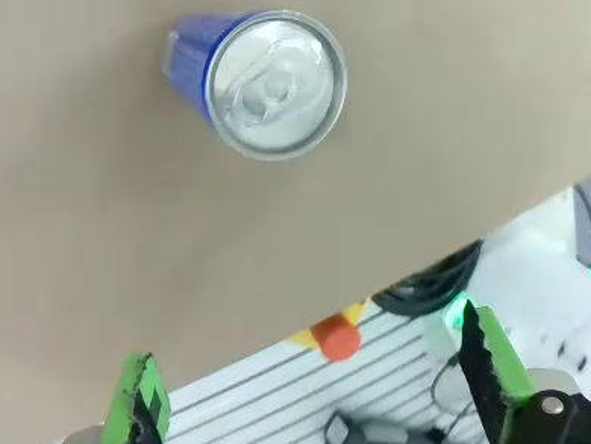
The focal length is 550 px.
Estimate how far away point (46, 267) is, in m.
0.31
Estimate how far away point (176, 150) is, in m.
0.32
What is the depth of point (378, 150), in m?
0.36
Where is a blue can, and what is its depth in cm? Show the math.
Position in the image: (265, 85)
Edge pixels: (256, 12), (256, 158)
Size in the image = 158 − 12 = 146 px
Real size ≈ 5.1 cm
Distance = focal length × real size / size in the image = 550 × 5.1 / 146 = 19.2 cm
